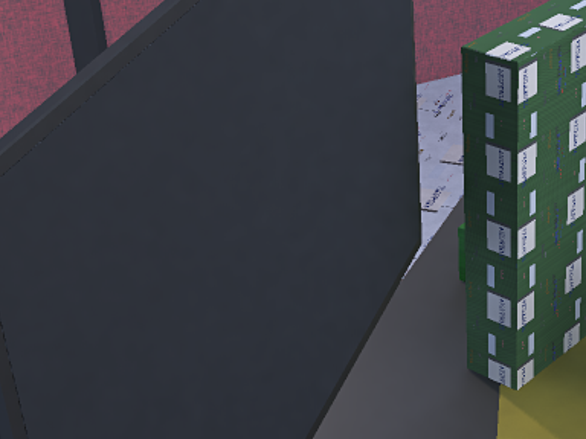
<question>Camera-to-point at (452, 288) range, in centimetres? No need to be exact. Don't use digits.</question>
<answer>One hundred thirty-four centimetres.</answer>
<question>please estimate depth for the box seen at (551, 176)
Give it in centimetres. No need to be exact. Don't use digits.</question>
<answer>One hundred twelve centimetres.</answer>
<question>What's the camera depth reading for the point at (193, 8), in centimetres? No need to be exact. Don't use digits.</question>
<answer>Seventy centimetres.</answer>
